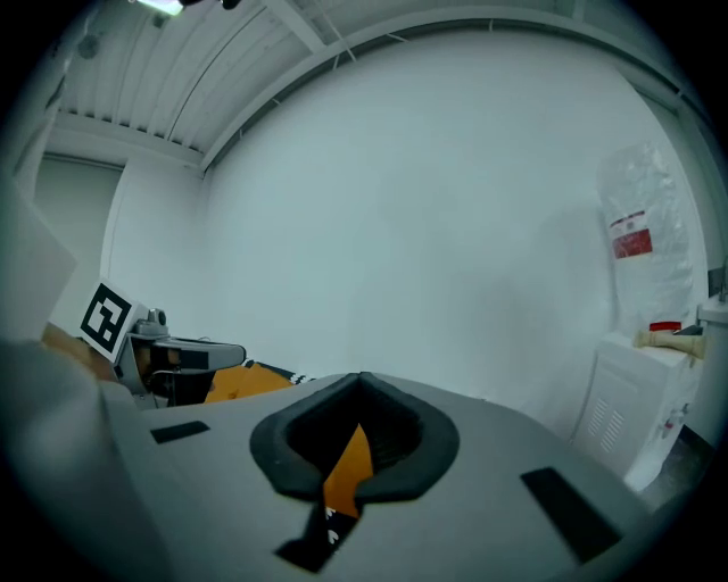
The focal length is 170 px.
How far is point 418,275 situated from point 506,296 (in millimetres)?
273

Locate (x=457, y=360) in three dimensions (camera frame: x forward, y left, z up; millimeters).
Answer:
(456, -286, -227)

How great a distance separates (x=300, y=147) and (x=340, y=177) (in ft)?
1.428

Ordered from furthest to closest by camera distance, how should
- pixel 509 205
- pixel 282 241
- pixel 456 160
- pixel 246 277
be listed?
pixel 246 277
pixel 282 241
pixel 456 160
pixel 509 205

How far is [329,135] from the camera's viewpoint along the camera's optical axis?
695 millimetres

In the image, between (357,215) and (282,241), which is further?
(282,241)

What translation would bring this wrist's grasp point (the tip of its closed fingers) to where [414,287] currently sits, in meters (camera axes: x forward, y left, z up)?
(0.415, -0.167, 0.050)

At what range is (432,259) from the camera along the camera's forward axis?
19.69 inches

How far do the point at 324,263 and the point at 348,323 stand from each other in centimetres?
25.4

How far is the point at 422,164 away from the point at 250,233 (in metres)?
0.990

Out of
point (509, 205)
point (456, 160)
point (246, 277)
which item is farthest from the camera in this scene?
point (246, 277)

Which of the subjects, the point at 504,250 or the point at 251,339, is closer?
the point at 504,250

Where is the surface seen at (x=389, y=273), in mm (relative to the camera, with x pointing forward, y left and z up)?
(557, -87, 42)

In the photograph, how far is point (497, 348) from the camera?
409 millimetres

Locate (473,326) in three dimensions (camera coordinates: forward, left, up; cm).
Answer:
(44.3, -32.3, -11.9)

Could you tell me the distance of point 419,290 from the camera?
51.6cm

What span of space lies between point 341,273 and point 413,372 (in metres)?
0.426

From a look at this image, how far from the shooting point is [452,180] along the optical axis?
0.472 m

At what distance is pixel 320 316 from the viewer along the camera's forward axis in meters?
0.671

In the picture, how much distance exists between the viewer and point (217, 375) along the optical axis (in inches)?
26.33

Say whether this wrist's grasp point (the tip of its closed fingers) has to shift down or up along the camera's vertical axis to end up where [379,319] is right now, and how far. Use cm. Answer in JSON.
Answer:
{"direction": "down", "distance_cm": 6.1}

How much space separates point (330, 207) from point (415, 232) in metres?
0.370

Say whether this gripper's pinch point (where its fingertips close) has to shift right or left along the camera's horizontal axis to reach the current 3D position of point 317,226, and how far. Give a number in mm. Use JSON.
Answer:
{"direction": "left", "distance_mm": 185}

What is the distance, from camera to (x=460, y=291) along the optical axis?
46.4 centimetres

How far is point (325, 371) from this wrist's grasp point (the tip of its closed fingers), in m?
0.639

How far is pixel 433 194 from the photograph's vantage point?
49.8cm

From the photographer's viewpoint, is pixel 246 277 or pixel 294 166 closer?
pixel 294 166
